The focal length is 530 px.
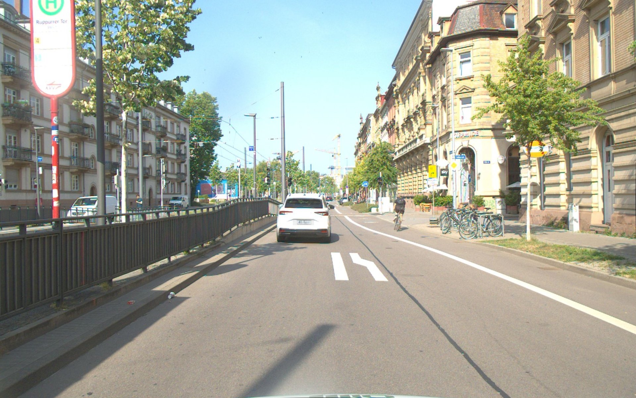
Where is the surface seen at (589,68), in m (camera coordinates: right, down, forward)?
(9.97, -4.54, 20.00)

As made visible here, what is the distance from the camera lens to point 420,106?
54385 millimetres

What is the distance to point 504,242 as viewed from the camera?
57.6 ft

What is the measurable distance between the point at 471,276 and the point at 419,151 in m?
47.0

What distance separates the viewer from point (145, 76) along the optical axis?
9.66 metres

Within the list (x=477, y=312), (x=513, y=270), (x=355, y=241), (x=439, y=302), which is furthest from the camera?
(x=355, y=241)

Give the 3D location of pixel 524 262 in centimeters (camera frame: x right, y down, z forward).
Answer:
(502, 159, 1333)

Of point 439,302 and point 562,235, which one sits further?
point 562,235

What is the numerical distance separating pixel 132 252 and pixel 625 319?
277 inches

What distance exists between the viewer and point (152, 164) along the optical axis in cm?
7847

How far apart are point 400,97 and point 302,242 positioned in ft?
184

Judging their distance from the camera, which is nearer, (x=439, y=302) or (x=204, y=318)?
(x=204, y=318)

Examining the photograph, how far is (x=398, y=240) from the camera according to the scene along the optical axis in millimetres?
19493

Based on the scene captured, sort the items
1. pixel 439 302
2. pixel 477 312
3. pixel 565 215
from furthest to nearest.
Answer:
1. pixel 565 215
2. pixel 439 302
3. pixel 477 312

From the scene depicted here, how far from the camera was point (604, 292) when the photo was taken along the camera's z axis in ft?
29.7

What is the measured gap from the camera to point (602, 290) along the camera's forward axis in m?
9.30

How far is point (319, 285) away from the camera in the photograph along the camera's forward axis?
935cm

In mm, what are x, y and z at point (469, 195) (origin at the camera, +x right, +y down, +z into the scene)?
(10621, -6, 38700)

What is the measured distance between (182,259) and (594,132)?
52.5 ft

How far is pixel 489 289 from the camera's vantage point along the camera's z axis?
9.26m

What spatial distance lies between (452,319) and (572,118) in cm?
1372

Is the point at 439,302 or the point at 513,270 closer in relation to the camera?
the point at 439,302

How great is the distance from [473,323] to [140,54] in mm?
6664
